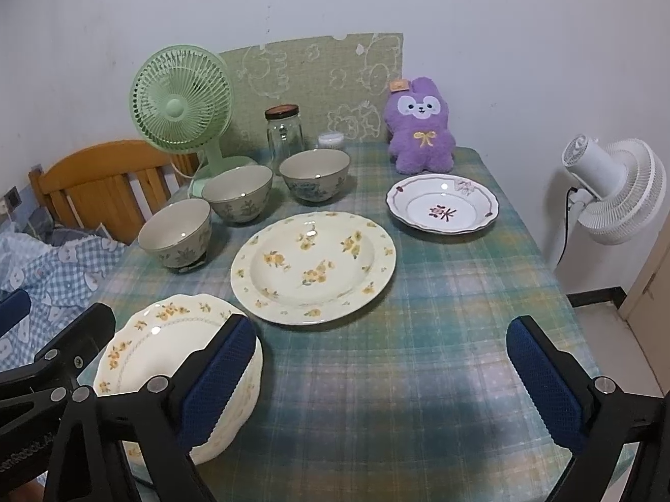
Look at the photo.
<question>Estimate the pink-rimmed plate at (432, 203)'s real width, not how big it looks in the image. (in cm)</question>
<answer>About 17.4 centimetres.</answer>
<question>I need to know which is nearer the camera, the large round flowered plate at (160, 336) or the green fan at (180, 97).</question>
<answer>The large round flowered plate.</answer>
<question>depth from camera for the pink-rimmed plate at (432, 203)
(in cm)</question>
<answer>About 51.8 centimetres.</answer>
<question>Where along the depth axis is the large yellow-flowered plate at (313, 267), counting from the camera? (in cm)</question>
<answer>About 39.9 centimetres.</answer>
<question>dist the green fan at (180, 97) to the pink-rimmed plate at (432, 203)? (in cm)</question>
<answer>About 47.7 centimetres.</answer>
